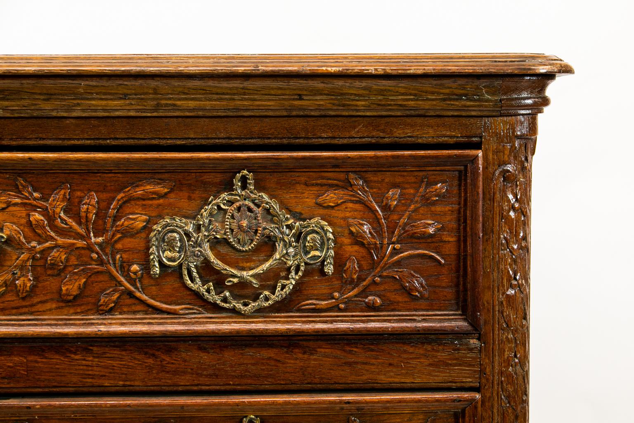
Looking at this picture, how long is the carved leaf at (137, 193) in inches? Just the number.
2.7
